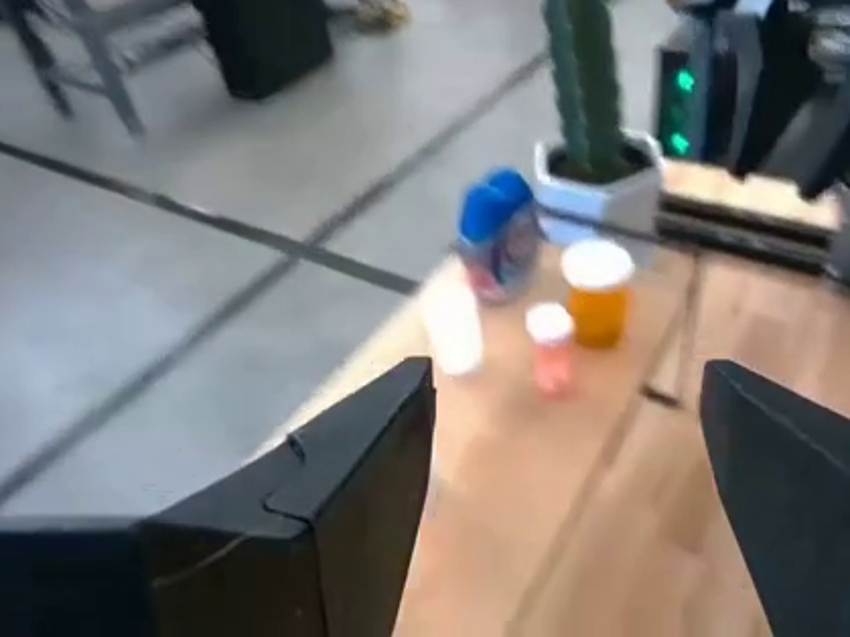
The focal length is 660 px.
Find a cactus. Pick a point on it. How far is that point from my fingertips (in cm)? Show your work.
Where the fingertips would meet: at (582, 392), depth ≈ 11.0 cm
Cactus: at (579, 17), depth ≈ 59.5 cm
Ahead = object depth - fingertip depth = 59.5 - 11.0 = 48.5 cm
Right of the fingertips ≈ 4.2 cm
Down from the fingertips ≈ -25.5 cm
Total distance = sqrt(ahead^2 + right^2 + down^2) = sqrt(48.5^2 + 4.2^2 + (-25.5)^2) = 55.0 cm
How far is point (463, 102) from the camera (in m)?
3.058
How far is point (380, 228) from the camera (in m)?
2.311
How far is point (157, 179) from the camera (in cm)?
267.4
